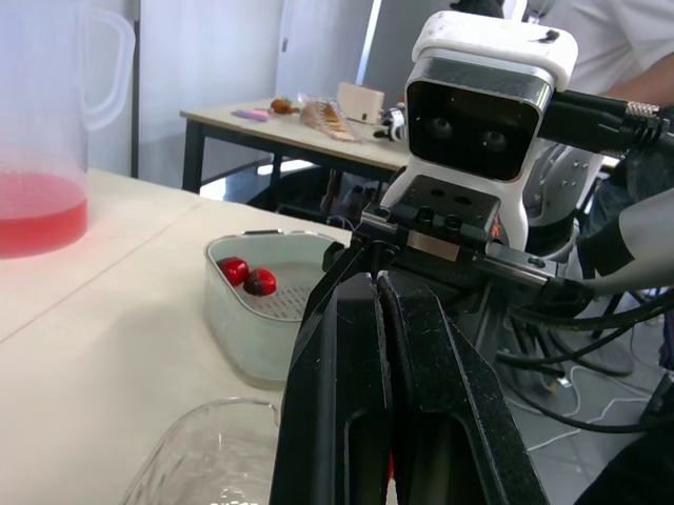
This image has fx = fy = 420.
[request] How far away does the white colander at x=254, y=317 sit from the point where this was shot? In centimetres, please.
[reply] 31
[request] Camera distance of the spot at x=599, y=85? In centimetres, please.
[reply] 92
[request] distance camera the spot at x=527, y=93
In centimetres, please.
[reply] 10
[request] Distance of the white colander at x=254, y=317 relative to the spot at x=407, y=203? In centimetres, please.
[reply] 20
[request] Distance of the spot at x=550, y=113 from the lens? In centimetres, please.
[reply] 12
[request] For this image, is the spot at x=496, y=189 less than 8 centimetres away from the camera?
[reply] No.
